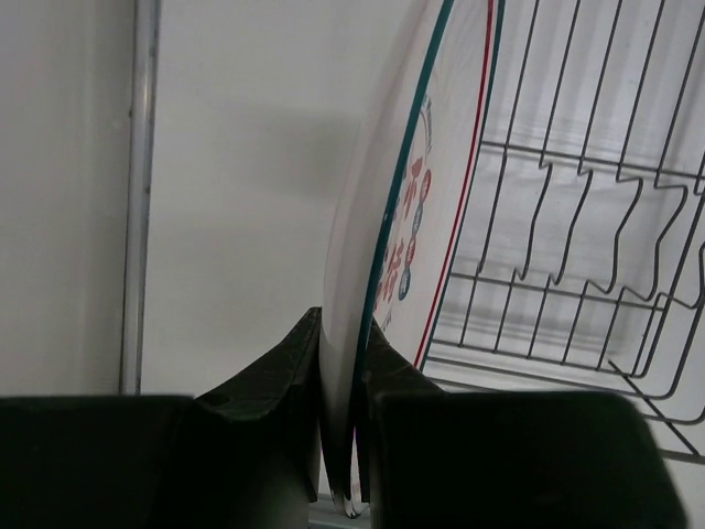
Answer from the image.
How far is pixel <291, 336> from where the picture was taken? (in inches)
The camera is 4.5 inches from pixel <291, 336>.
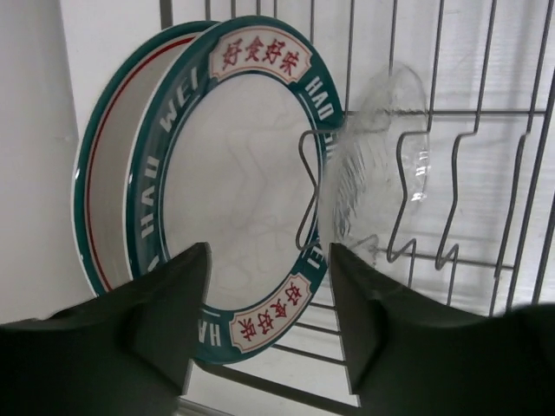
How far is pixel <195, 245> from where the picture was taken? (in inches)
The camera is 5.4 inches from pixel <195, 245>.
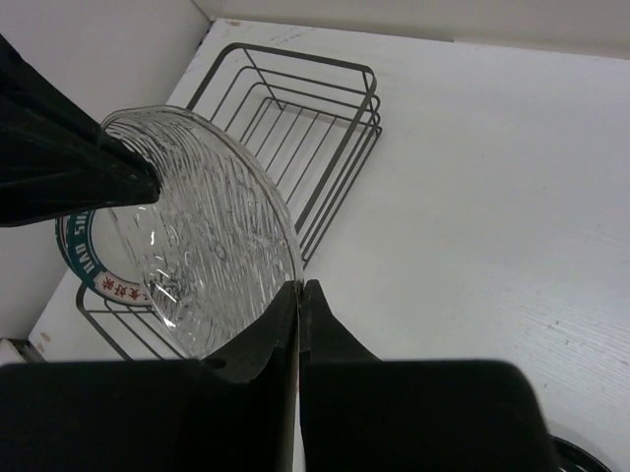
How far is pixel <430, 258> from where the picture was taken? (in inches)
The camera is 17.0 inches from pixel <430, 258>.
